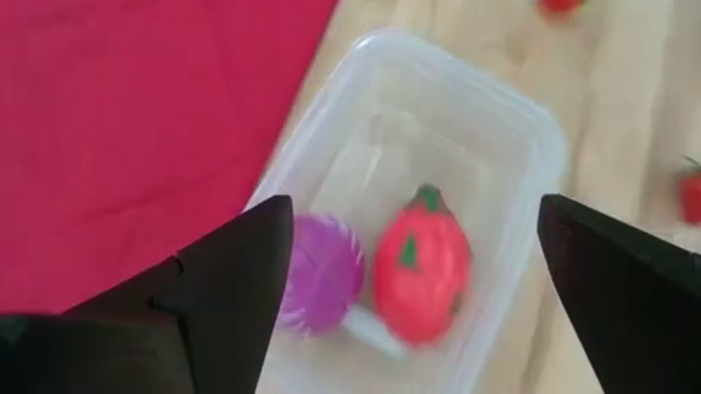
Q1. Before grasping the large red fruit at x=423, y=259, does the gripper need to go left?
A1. No.

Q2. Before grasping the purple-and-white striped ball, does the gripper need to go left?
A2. Yes.

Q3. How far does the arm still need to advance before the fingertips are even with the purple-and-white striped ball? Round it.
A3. 8 cm.

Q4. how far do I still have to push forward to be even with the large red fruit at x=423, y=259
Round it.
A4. 9 cm.

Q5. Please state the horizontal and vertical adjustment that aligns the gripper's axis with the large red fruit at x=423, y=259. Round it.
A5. Right by 1 cm, down by 7 cm.

